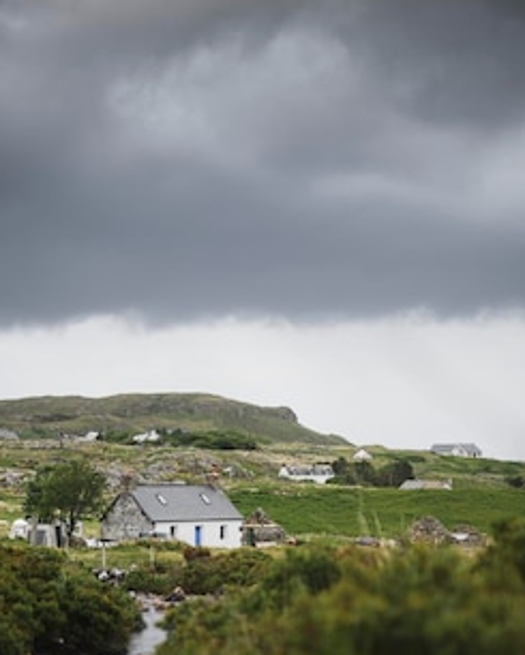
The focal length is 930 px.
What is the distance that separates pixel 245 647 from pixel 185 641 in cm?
485

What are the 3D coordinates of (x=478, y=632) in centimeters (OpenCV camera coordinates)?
(231, 326, 974)

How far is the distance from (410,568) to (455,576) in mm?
634

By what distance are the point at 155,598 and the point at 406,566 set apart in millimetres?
38004

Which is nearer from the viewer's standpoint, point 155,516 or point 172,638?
point 172,638

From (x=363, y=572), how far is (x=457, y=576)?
1.57 meters

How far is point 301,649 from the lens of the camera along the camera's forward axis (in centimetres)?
1074

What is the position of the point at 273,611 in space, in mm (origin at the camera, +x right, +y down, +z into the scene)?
(211, 5140, 16347)

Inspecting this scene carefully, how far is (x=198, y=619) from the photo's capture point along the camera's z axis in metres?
19.7

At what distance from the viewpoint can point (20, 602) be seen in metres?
30.4

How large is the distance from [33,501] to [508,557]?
191 ft

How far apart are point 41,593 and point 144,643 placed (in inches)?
185

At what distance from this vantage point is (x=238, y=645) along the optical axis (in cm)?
1326

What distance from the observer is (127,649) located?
32693 millimetres

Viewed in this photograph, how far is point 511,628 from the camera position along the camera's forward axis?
973 cm

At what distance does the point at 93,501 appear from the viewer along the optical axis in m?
73.6

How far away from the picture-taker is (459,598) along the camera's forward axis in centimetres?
1089

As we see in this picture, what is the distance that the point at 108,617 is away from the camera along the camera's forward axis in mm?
32657

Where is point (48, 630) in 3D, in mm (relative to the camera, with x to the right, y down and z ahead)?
(-7388, 10465, 30565)
